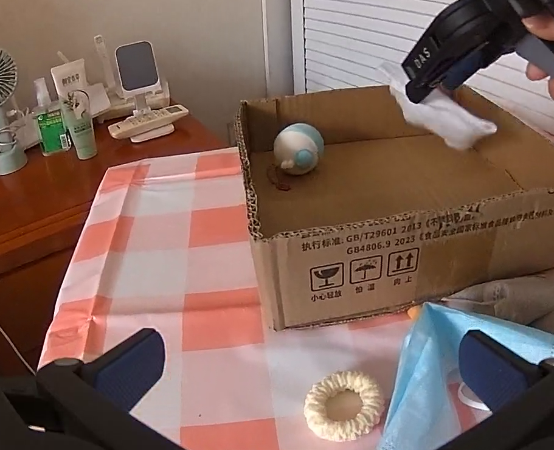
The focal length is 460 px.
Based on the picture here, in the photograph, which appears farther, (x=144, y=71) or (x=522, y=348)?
(x=144, y=71)

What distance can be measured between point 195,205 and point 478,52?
11.02 inches

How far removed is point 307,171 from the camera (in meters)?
0.407

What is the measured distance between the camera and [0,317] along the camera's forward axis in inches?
21.44

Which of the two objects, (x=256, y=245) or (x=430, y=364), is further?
(x=256, y=245)

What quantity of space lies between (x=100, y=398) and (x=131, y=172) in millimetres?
437

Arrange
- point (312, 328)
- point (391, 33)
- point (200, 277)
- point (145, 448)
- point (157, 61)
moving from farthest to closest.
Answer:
1. point (157, 61)
2. point (391, 33)
3. point (200, 277)
4. point (312, 328)
5. point (145, 448)

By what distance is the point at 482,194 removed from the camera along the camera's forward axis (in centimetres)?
36.6

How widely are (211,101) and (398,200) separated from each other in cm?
74.7

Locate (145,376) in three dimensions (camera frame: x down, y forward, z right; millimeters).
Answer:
(43, 120, -38)

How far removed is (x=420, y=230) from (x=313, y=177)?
0.590 feet

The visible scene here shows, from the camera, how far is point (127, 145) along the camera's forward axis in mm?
682

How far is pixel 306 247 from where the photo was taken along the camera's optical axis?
0.246 metres

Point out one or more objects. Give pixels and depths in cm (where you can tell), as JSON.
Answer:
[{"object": "grey crumpled cloth", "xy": [524, 297], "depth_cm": 24.6}, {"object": "white cloth", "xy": [445, 118]}, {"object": "cream knitted ring-shaped hair tie", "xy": [343, 404]}, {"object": "orange-and-white checked cloth", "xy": [171, 256], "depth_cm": 35.8}, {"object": "light-blue pleated face mask", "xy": [430, 365], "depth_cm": 20.3}, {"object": "open brown corrugated cardboard box", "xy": [438, 236], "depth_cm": 25.8}]

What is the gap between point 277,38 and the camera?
3.278 ft

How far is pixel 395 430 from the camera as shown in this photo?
0.184m

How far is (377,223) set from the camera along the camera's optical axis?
245 millimetres

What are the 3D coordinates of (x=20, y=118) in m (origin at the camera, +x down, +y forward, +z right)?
(-0.174, 0.656, -0.430)
